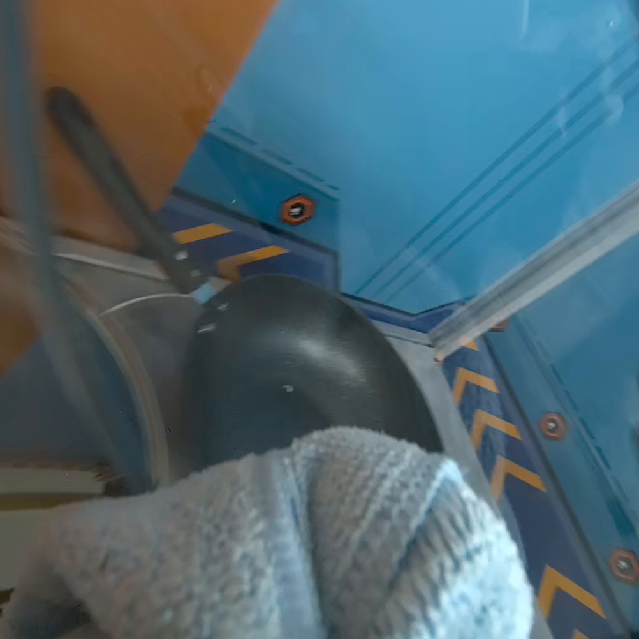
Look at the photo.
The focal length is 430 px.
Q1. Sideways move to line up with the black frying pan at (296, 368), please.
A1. 4.2 cm left.

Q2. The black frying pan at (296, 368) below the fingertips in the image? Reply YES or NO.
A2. NO.

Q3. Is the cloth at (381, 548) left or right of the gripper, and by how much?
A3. 0.7 cm right.

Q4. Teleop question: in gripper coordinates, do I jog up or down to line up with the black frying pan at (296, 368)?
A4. Down.

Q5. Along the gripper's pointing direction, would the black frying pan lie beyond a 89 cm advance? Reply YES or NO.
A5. NO.

